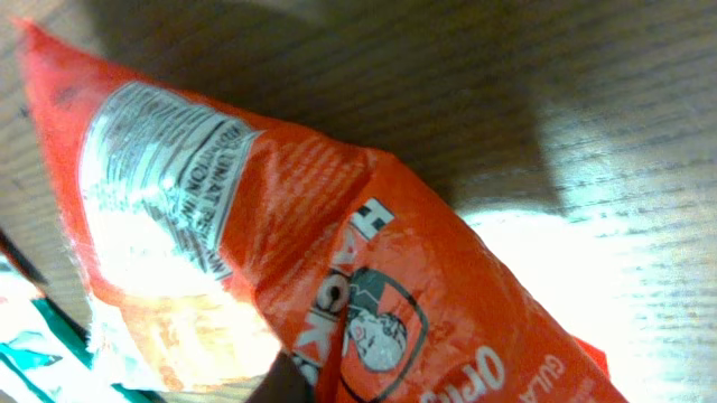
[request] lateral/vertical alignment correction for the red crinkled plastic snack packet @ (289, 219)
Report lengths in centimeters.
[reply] Left by 1.2cm; up by 3.9cm
